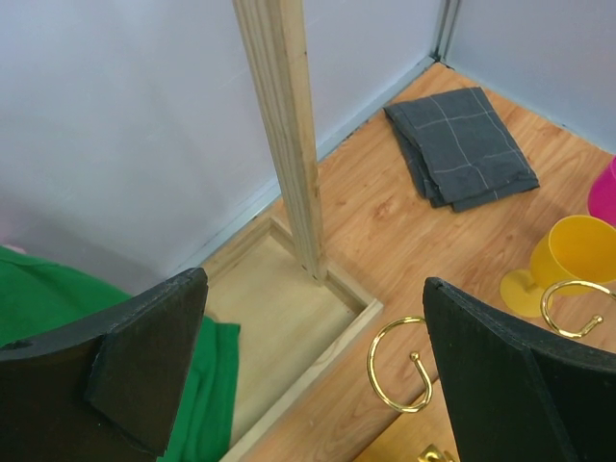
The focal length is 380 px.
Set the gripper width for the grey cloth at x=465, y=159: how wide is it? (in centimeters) Close to 19.5 centimeters.
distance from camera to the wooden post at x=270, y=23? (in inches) 8.2 inches from the camera.
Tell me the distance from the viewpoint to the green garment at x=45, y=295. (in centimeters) Close to 33.1 centimeters.
